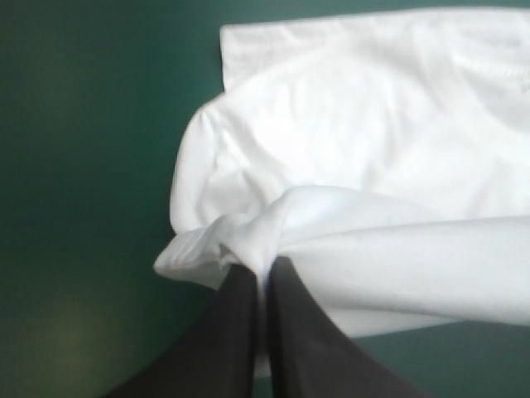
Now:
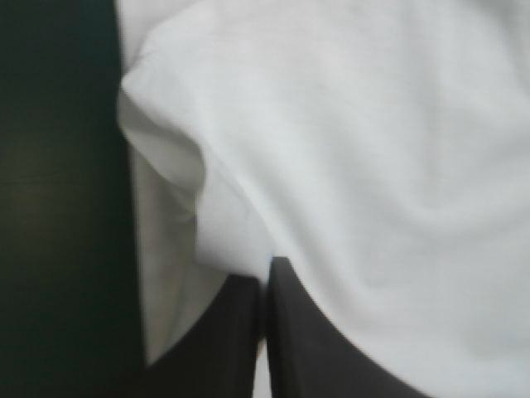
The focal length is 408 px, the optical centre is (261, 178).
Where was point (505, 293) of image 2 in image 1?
out of view
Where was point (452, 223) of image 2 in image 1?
out of view
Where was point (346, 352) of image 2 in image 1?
on the gripper
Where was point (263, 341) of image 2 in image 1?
on the gripper
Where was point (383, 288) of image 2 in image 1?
out of view
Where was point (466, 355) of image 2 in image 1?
out of view
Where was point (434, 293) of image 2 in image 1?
out of view
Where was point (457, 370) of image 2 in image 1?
out of view
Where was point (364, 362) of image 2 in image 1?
on the gripper
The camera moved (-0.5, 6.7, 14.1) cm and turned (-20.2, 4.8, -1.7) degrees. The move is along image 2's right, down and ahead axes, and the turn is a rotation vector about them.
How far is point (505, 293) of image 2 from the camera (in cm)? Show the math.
Same point in image 1: out of view, so can't triangulate
Depth ≈ 19.4 cm
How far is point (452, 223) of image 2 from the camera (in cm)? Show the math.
Same point in image 1: out of view, so can't triangulate
Depth ≈ 18.3 cm
